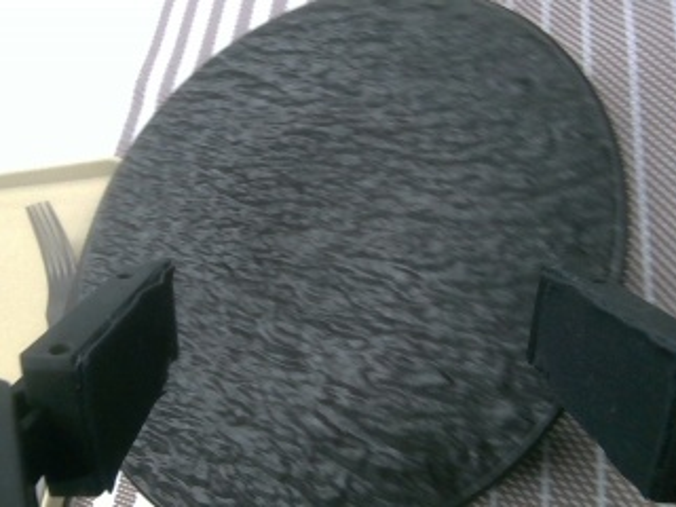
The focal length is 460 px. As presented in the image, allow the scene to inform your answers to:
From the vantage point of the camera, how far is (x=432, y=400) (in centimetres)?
13.5

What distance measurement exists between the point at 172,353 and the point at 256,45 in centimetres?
16.3

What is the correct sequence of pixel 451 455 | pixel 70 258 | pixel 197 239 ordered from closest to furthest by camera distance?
pixel 451 455, pixel 197 239, pixel 70 258

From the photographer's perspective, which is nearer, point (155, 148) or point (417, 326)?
point (417, 326)

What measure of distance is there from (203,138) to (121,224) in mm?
55

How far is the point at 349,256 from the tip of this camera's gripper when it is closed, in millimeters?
51

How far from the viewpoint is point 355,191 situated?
0.557ft

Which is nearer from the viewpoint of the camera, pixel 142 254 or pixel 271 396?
pixel 271 396

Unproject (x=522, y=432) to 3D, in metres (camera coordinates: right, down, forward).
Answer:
(0.048, 0.046, 0.121)

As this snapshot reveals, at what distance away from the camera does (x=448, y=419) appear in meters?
0.132

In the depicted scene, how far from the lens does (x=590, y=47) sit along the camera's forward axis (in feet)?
0.552

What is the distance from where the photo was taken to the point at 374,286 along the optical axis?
0.156 m

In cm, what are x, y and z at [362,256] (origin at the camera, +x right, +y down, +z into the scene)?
(0.8, 0.1, 16.1)

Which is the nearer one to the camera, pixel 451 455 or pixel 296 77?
pixel 451 455

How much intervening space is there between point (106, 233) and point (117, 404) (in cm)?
15.5

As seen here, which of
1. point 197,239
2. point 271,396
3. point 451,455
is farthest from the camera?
point 197,239

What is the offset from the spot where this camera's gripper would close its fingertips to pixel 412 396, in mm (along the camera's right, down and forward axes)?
(20, 36, 25)

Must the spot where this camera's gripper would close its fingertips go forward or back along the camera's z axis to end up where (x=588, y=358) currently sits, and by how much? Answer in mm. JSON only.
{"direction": "back", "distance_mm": 31}

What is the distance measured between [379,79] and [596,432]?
0.139 metres

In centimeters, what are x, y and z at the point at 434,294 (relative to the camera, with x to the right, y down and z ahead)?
(3.0, 1.3, 14.6)

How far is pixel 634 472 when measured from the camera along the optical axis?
73 millimetres

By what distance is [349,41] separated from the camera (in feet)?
0.608

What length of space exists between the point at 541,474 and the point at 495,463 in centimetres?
2.0

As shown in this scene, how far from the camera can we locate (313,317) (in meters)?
0.161

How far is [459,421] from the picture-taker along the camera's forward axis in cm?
13.0

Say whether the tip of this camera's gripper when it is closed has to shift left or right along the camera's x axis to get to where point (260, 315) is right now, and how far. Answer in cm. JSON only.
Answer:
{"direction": "left", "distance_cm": 3.0}

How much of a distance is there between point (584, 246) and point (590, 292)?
0.050 m
